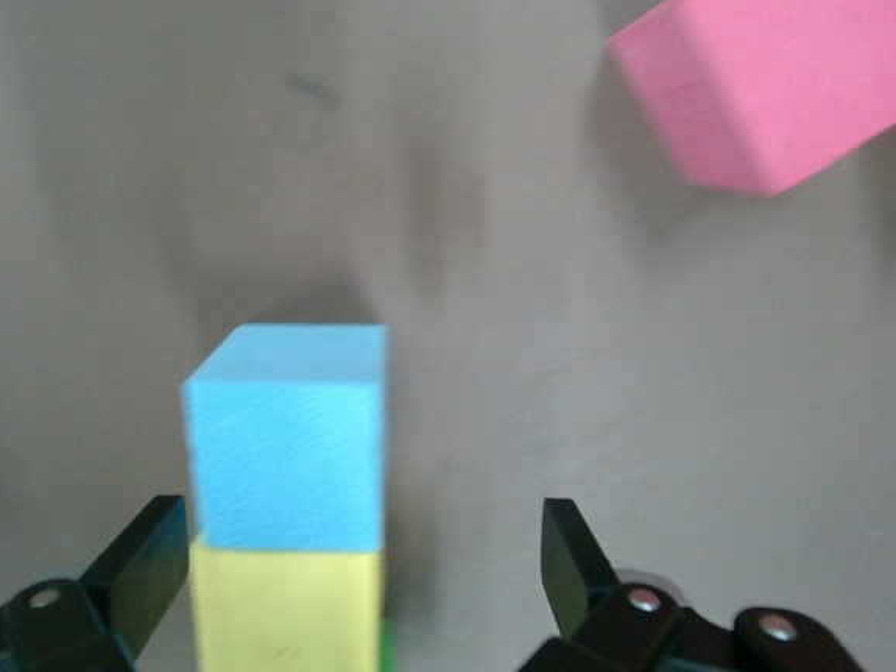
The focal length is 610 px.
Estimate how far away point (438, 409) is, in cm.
24.9
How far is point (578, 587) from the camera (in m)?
0.118
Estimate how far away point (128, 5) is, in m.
0.212
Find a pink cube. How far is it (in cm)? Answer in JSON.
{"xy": [762, 70], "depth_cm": 15.7}
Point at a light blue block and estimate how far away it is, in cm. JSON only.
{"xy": [284, 407], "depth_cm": 17.7}
